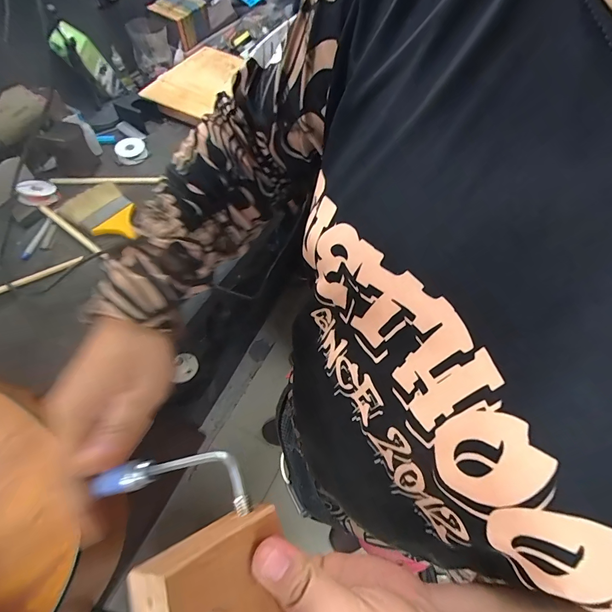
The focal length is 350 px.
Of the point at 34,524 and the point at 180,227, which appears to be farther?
the point at 34,524

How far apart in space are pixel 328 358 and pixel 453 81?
0.631ft

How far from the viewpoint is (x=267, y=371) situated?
1.335 m

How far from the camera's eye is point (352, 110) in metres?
0.198

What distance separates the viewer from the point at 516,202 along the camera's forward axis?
139mm

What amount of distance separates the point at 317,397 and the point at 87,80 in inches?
36.69

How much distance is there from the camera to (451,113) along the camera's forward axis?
151 mm

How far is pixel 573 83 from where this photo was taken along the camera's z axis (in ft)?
0.398

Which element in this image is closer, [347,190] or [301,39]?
[347,190]

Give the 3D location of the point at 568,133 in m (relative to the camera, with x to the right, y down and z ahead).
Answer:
(0.093, -0.061, 0.124)

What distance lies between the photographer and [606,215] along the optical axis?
119mm

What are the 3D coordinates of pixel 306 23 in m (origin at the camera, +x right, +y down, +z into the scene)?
(0.000, -0.194, 0.238)

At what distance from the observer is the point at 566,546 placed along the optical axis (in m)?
0.140

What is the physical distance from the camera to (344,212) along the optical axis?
20.3cm

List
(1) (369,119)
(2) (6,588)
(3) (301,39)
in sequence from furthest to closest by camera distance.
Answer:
1. (2) (6,588)
2. (3) (301,39)
3. (1) (369,119)

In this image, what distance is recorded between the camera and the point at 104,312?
253 millimetres

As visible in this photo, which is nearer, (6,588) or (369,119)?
(369,119)

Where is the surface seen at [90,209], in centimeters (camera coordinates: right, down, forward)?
(-42.3, -19.0, 68.2)

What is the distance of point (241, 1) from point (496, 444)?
53.91 inches

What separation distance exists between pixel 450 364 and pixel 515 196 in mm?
87

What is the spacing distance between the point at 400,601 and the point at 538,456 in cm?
9.9

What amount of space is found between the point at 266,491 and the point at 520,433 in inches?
39.66

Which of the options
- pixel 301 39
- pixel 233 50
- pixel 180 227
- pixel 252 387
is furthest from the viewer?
pixel 252 387
